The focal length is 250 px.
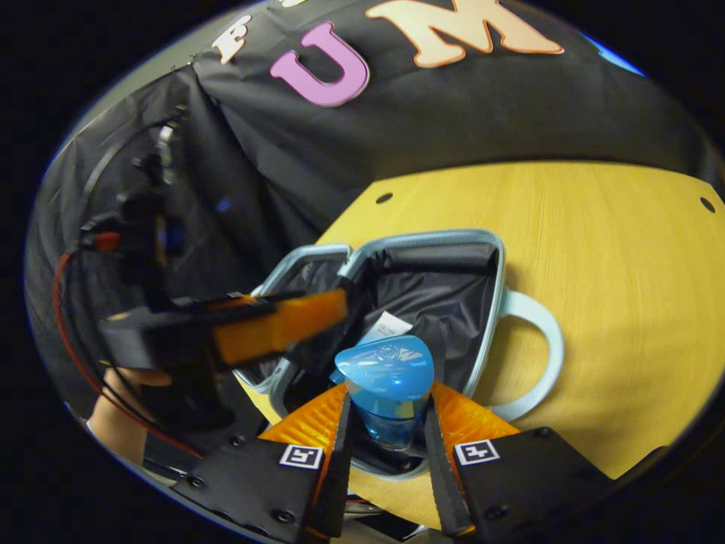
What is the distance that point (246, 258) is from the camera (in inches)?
37.87

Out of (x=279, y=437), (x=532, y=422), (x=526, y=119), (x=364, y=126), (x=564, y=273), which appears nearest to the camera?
(x=279, y=437)

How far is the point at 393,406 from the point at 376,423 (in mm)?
30

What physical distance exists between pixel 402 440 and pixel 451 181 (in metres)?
0.590

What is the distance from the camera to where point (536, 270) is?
277mm

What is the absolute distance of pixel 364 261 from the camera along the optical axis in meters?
0.353

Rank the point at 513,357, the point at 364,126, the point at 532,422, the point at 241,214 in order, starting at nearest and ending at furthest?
the point at 532,422, the point at 513,357, the point at 364,126, the point at 241,214

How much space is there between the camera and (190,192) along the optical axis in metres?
0.667

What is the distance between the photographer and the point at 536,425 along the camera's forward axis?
0.503ft

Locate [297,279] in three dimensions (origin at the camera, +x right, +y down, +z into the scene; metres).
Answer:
(-0.133, 0.016, 0.486)

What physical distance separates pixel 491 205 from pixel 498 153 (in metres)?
0.207

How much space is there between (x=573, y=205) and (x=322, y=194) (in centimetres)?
81.2

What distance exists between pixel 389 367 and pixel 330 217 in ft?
3.092

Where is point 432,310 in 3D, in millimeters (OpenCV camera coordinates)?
(92, 58, 307)

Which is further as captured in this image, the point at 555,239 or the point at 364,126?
the point at 364,126

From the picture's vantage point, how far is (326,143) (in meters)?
0.660

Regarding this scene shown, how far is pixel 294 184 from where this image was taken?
2.897ft

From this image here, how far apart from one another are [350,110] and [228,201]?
1.955 feet

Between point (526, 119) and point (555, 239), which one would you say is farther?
point (526, 119)

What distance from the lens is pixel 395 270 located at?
36.2 centimetres

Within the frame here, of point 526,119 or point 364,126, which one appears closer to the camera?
point 526,119

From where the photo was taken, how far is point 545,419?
15.2cm

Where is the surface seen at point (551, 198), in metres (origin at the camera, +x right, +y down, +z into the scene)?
(0.361, -0.168, 0.345)
